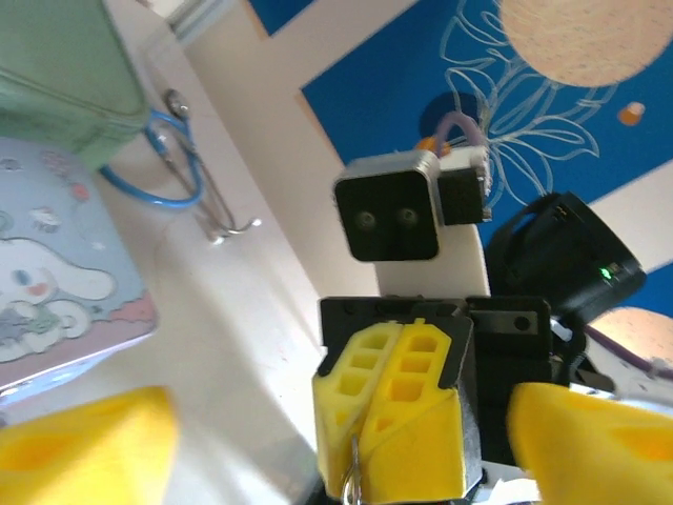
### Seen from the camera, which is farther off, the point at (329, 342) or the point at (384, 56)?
the point at (384, 56)

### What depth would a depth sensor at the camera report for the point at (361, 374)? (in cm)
14.2 centimeters

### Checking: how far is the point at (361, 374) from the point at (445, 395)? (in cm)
3.1 centimeters

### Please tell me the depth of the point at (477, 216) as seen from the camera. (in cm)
17.3 centimeters

